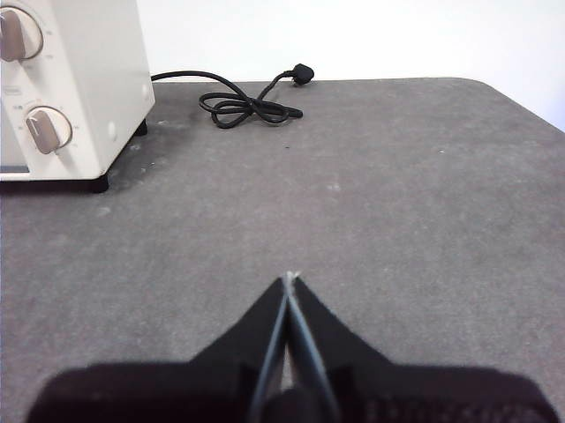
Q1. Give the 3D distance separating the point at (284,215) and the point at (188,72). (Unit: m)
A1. 0.304 metres.

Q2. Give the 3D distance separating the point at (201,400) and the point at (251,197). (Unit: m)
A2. 0.349 metres.

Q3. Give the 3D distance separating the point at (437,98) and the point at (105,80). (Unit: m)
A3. 0.508 metres.

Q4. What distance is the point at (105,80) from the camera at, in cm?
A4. 37.7 centimetres.

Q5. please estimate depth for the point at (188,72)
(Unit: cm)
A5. 55.8 centimetres.

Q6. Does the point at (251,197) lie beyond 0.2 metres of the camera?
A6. Yes.

